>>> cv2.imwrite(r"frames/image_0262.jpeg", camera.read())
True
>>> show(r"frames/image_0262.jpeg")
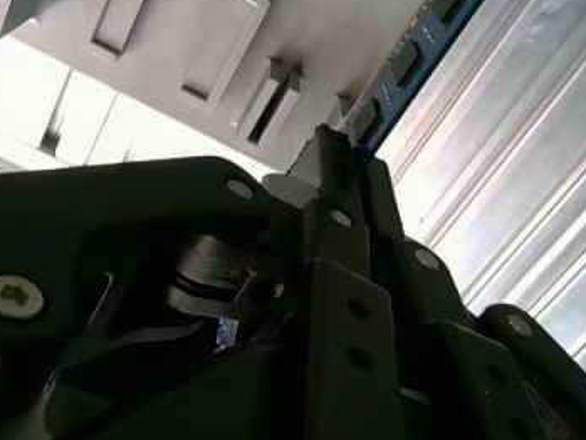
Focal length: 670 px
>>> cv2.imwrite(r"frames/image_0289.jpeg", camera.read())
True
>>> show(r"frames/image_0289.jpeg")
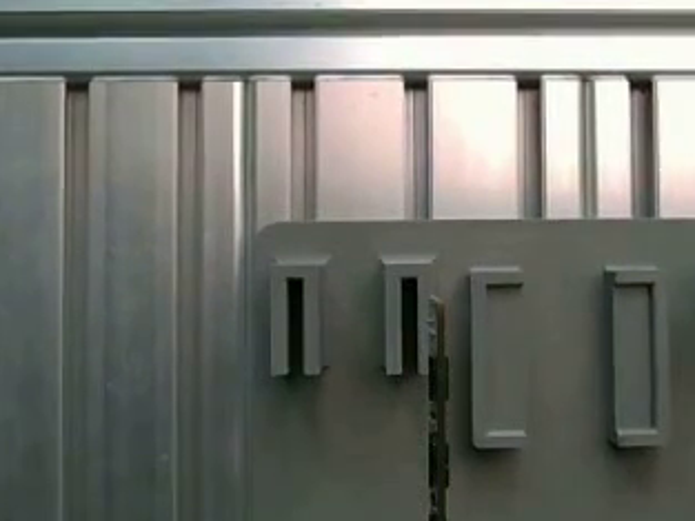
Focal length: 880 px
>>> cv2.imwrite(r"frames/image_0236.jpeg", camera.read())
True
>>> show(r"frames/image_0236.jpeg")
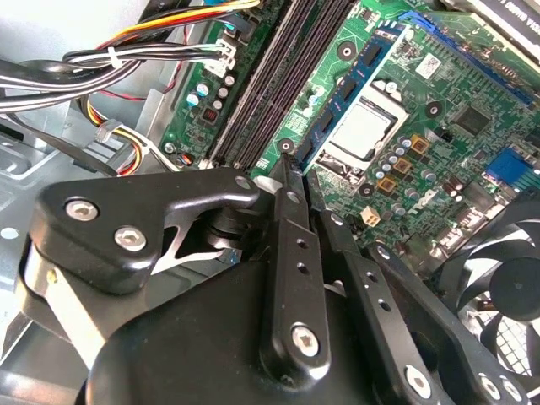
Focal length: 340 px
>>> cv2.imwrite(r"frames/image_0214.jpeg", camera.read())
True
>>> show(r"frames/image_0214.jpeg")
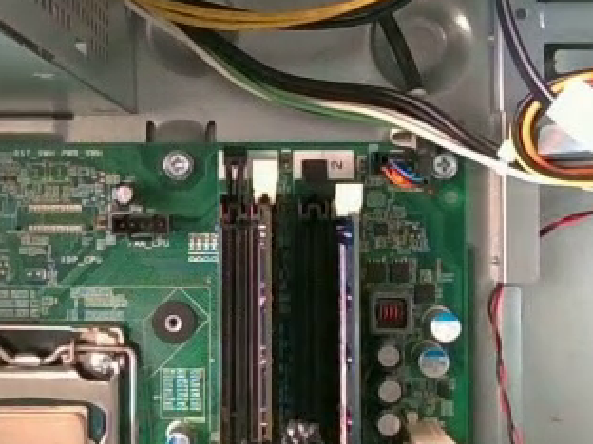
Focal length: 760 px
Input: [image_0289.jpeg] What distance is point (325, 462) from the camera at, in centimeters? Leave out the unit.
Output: 30.2
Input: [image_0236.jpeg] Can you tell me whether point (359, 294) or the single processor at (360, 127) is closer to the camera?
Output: point (359, 294)
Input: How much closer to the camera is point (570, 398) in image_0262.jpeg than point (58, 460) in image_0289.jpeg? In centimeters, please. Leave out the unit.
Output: 19.9
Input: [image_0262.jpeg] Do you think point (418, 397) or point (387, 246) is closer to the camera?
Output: point (418, 397)
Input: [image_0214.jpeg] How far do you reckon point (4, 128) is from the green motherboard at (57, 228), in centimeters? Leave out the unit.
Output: 3.3
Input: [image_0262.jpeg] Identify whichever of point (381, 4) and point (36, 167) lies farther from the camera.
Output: point (36, 167)
